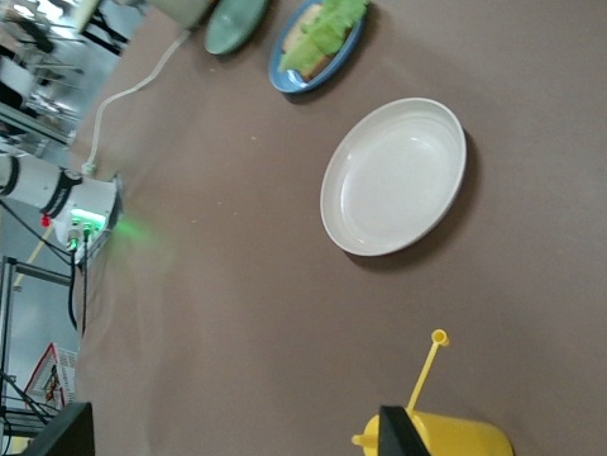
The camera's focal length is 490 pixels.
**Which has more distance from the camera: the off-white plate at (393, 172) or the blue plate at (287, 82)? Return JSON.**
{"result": "blue plate"}

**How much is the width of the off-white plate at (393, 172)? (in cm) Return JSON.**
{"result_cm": 19.6}

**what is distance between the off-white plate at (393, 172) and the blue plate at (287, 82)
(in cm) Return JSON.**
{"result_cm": 29.9}

